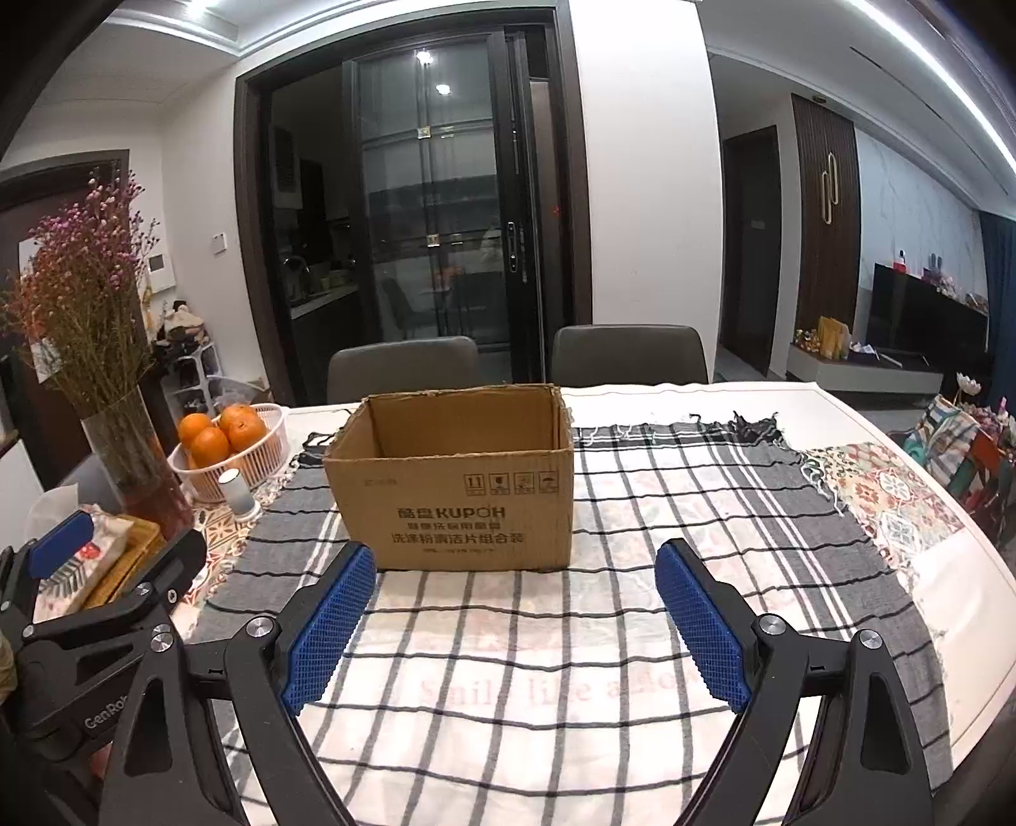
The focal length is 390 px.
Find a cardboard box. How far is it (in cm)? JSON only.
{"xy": [442, 480], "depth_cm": 33.6}
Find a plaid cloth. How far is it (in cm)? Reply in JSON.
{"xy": [520, 698], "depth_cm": 27.0}
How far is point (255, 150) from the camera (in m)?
1.167
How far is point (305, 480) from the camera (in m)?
0.570
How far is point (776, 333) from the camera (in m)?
2.482
